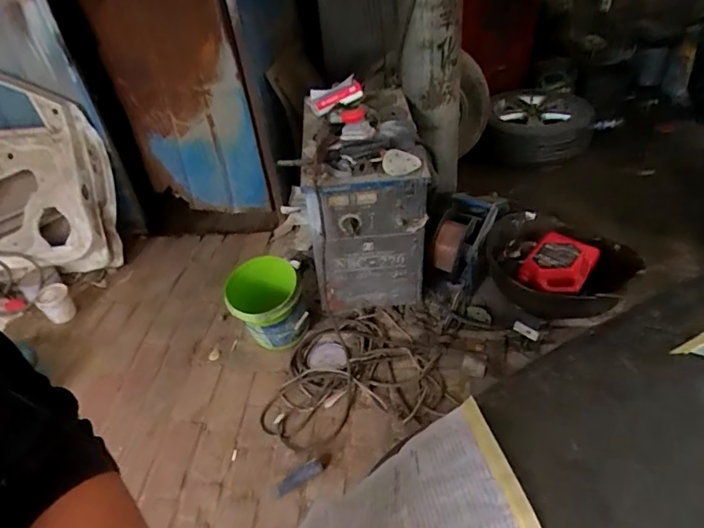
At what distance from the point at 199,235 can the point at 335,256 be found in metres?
1.068

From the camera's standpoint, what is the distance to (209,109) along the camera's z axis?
84.79 inches

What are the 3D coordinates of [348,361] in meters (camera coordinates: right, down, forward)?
(-0.013, 0.334, 1.670)

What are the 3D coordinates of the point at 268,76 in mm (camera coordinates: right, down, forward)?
(-367, -823, 2141)

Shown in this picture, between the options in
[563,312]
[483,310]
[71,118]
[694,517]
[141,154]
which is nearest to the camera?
[694,517]

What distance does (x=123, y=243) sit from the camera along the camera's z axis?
7.476 feet

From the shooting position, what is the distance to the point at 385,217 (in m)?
1.508

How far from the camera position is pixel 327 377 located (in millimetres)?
1638

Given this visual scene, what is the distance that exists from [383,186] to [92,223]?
1.423 m

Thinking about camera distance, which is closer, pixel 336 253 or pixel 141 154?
pixel 336 253

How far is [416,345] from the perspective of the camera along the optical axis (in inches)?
67.34

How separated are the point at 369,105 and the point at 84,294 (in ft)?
4.770

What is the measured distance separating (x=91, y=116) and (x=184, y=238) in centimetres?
64.9

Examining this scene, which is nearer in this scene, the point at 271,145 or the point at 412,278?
the point at 412,278

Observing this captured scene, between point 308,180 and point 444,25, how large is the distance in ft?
2.463

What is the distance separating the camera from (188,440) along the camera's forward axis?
156.8cm

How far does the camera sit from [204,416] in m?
1.608

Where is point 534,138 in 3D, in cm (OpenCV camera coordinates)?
(82.4, -56.7, 220.4)

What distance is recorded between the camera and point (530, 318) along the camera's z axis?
1611mm

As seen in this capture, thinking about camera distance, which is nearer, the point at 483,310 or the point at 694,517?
the point at 694,517

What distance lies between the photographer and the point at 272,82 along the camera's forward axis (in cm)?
214.7

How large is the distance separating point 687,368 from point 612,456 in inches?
5.13

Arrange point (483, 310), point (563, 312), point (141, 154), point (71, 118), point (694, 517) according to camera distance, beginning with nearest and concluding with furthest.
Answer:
point (694, 517)
point (563, 312)
point (483, 310)
point (71, 118)
point (141, 154)
